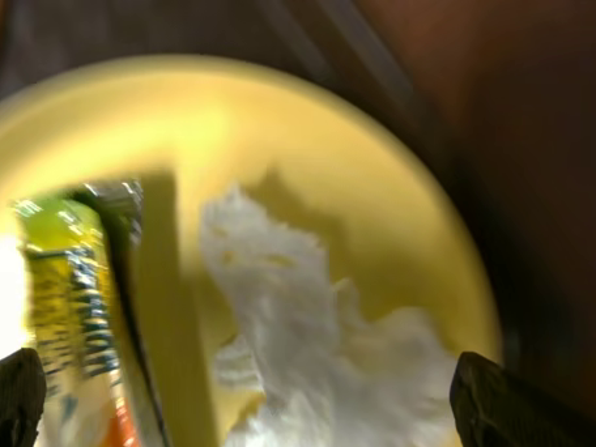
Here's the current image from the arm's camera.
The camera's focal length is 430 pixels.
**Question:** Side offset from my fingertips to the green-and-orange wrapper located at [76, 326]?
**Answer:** Looks like 4.8 centimeters to the left.

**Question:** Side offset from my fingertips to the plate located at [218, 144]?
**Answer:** Looks like 0.7 centimeters to the left.

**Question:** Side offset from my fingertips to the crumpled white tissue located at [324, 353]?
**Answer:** Looks like 2.5 centimeters to the right.

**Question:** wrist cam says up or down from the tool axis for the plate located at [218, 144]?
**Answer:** Needs to go up.

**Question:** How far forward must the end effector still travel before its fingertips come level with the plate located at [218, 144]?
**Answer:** Around 5.4 centimeters to go.

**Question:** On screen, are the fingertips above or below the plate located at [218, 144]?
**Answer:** In the image, the fingertips are below the plate located at [218, 144].

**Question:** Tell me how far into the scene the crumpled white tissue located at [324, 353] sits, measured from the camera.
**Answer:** I'd estimate 12.9 centimeters.

